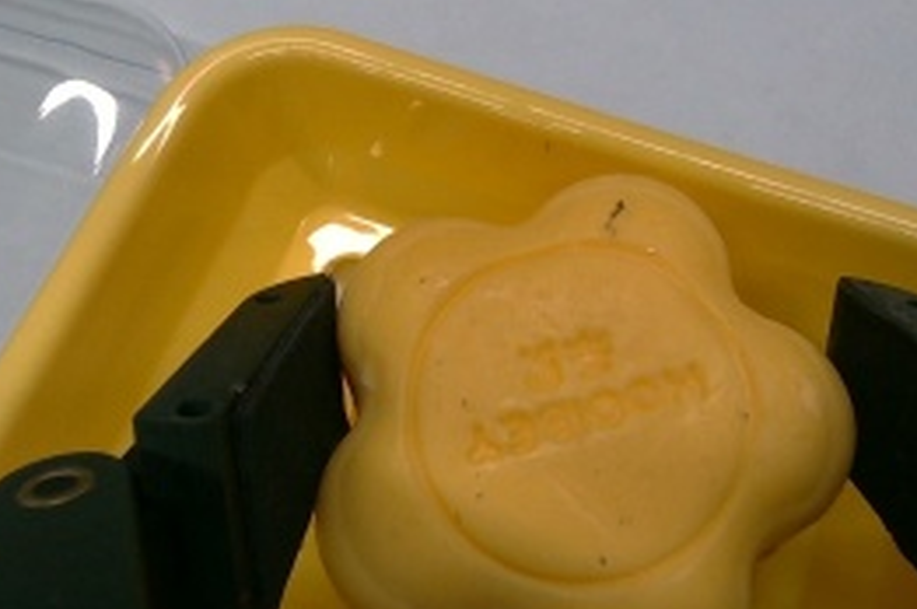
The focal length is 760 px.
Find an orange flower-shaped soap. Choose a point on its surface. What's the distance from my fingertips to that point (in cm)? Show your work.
Where the fingertips would meet: at (577, 345), depth ≈ 11.2 cm
Orange flower-shaped soap: at (596, 449), depth ≈ 7.4 cm
Ahead = object depth - fingertip depth = 7.4 - 11.2 = -3.8 cm
Right of the fingertips ≈ -0.1 cm
Down from the fingertips ≈ 0.8 cm
Distance = √(ahead² + right² + down²) = √((-3.8)² + (-0.1)² + 0.8²) = 3.9 cm
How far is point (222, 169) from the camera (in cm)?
11.7
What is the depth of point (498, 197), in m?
0.12
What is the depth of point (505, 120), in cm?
11.0
